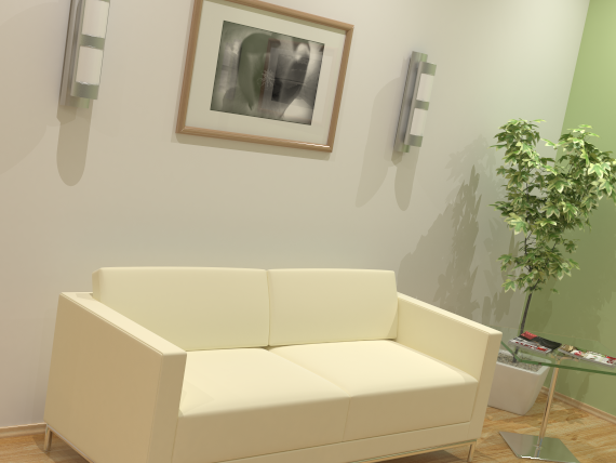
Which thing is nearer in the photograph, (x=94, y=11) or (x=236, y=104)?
(x=94, y=11)

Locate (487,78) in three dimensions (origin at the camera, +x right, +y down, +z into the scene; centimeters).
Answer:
(114, -97, 605)

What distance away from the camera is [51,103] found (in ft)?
14.1

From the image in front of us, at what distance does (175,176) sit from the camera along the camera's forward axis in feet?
15.7

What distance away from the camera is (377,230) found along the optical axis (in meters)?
5.73

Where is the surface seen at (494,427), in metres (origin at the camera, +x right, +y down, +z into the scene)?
(1.14, 1.20, 5.75)

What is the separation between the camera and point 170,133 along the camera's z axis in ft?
15.4

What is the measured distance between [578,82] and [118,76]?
3463mm

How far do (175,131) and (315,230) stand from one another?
1085 millimetres

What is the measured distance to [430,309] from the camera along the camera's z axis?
5.27 m

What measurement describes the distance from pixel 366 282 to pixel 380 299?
13 cm

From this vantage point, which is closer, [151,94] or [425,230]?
[151,94]

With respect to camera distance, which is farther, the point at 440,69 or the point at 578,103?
the point at 578,103

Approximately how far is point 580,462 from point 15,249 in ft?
10.8

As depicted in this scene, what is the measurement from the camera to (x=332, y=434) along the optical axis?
14.2ft

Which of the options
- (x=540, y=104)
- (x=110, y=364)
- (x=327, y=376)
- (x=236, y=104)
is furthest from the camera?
(x=540, y=104)

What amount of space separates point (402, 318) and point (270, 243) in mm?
871

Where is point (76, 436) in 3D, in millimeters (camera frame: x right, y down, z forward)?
(-988, 877, 4158)

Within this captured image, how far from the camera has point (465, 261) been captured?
632cm

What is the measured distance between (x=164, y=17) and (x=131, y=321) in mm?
1455

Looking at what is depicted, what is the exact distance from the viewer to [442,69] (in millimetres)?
5777

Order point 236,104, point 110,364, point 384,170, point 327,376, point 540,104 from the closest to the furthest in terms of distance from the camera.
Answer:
point 110,364 < point 327,376 < point 236,104 < point 384,170 < point 540,104

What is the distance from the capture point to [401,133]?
5632 mm
